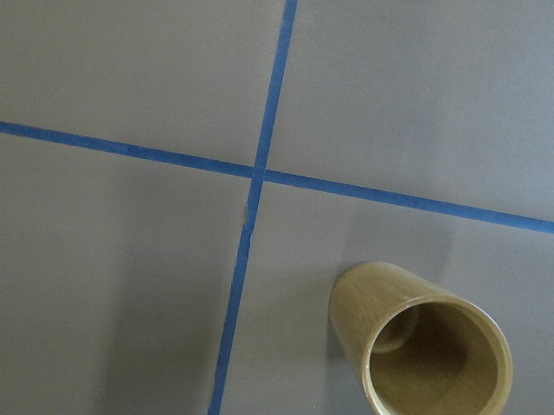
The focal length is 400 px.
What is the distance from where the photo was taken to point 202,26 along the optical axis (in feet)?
1.129

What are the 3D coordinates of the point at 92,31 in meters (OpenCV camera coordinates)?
(-0.160, -0.151, 0.345)

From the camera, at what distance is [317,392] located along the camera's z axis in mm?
343

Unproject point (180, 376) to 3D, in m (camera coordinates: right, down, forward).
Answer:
(-0.084, 0.147, 0.344)

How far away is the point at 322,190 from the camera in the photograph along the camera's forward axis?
0.344m

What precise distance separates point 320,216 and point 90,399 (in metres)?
0.253

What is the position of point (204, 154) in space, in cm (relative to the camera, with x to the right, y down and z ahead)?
(-6.3, -4.5, 34.4)

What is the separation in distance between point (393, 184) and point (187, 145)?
18.0cm

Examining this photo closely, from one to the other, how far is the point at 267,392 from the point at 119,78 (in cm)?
30.0

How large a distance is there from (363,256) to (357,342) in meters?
0.118

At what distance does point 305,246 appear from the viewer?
343 millimetres

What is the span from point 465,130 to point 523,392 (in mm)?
231

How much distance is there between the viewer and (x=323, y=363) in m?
0.343

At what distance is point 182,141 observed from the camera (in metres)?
0.344

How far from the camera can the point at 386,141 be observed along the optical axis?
0.343m

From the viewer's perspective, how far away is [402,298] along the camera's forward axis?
9.01 inches

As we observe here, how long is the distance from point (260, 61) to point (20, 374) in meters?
0.341

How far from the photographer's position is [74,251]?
345 mm
